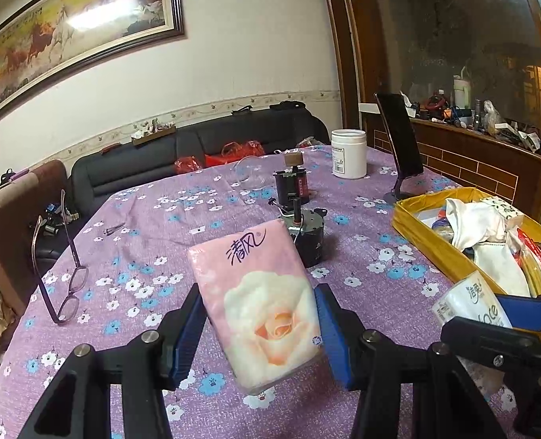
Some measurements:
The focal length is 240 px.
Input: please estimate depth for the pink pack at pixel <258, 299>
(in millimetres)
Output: approximately 104 millimetres
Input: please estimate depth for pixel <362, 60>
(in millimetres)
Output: approximately 1280 millimetres
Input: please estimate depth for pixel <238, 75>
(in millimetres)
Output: approximately 1564 millimetres
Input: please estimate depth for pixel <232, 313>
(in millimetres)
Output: approximately 100 millimetres
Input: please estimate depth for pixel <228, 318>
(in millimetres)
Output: approximately 99 millimetres
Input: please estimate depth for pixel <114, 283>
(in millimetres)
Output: approximately 290 millimetres
